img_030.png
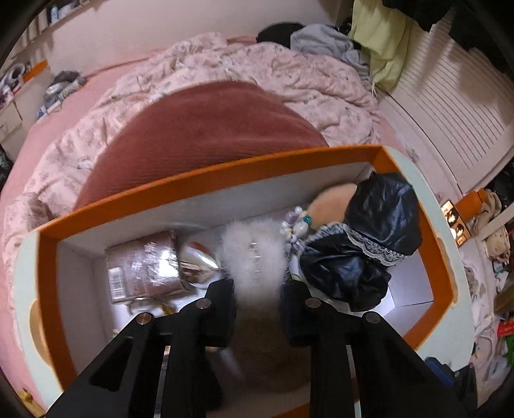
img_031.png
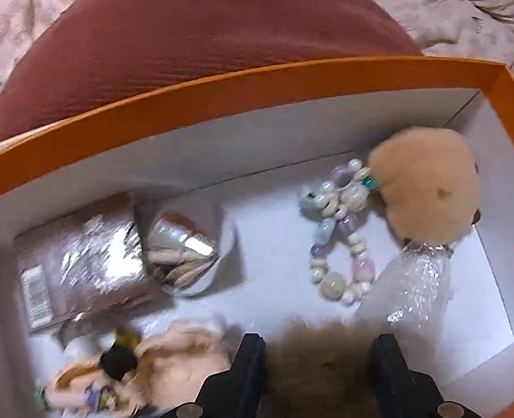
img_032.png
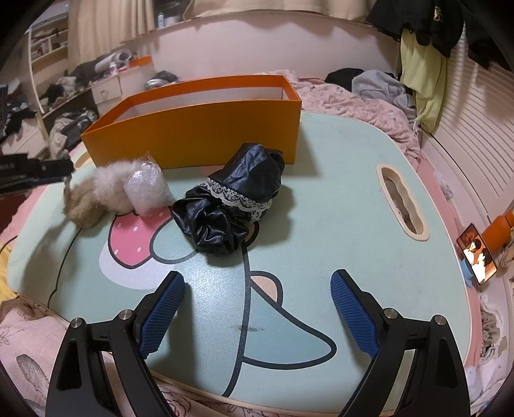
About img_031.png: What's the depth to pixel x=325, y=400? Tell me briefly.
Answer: About 111 mm.
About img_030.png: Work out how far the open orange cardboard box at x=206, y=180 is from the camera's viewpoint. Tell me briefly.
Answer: The camera is 94 mm from the open orange cardboard box at x=206, y=180.
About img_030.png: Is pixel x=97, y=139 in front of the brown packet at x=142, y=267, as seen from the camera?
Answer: No
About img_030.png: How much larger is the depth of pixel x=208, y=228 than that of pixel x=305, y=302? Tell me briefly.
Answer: Pixel x=208, y=228 is farther by 55 mm.
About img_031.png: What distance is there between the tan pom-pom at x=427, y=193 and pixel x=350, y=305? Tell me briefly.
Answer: approx 54 mm
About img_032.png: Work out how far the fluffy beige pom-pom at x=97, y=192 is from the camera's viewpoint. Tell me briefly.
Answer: It's roughly 125 mm from the lens.
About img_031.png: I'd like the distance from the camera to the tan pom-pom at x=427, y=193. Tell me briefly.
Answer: The tan pom-pom at x=427, y=193 sits about 126 mm away.
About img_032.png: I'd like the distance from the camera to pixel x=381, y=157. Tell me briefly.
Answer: About 206 mm from the camera.
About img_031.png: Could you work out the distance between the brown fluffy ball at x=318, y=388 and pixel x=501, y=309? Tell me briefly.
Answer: I get 97 mm.
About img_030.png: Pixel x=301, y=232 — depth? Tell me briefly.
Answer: That's 123 mm.
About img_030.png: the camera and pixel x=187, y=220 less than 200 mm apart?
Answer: Yes
